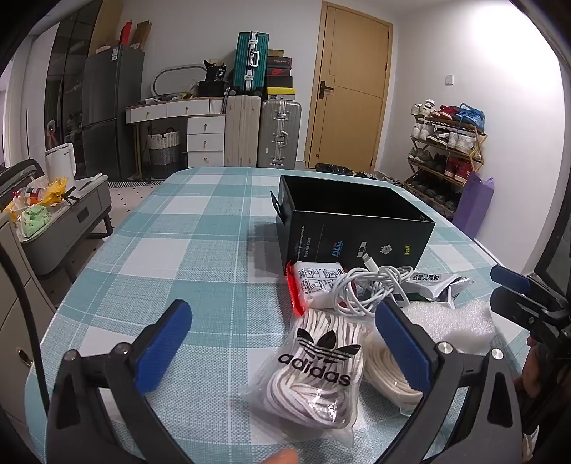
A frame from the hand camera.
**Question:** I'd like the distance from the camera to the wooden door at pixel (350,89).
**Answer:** 2.00 m

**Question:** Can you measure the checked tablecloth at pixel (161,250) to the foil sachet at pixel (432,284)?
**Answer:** 0.30 m

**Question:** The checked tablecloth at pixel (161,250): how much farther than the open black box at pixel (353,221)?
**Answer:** 0.04 m

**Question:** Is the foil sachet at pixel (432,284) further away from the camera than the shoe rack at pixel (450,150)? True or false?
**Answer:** false

